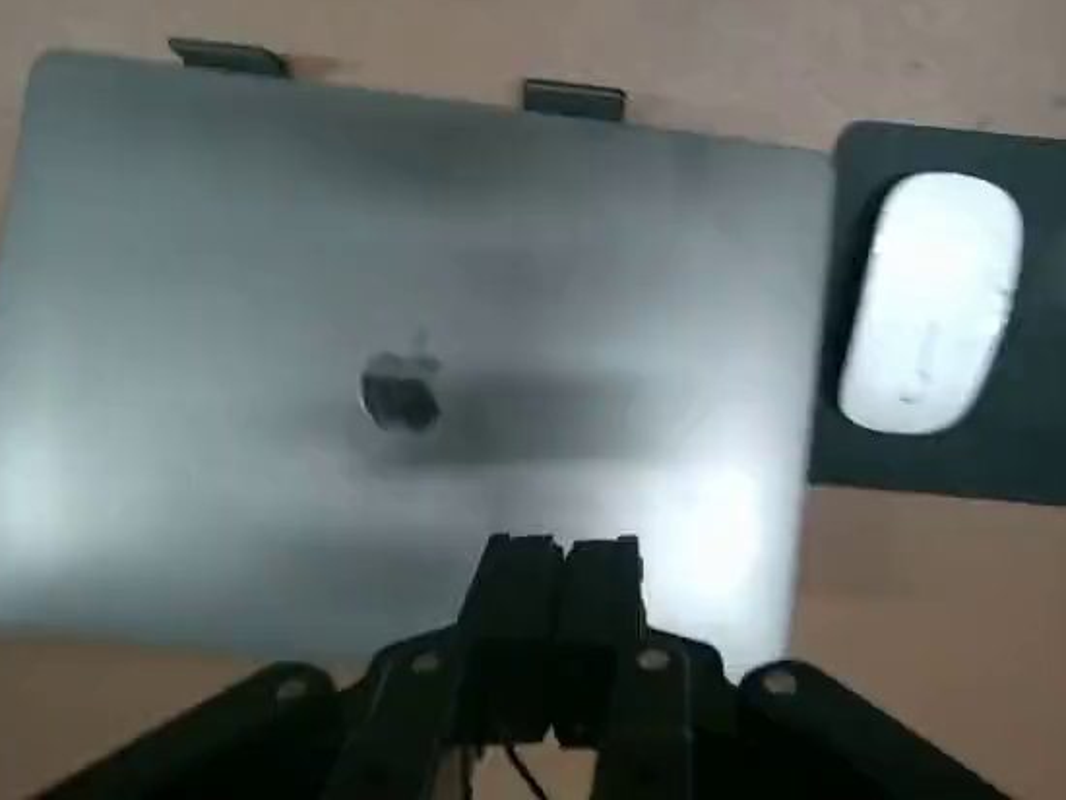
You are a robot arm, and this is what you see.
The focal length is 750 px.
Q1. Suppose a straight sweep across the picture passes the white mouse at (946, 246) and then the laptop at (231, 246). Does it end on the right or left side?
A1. left

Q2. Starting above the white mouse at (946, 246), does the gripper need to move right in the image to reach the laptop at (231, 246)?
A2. no

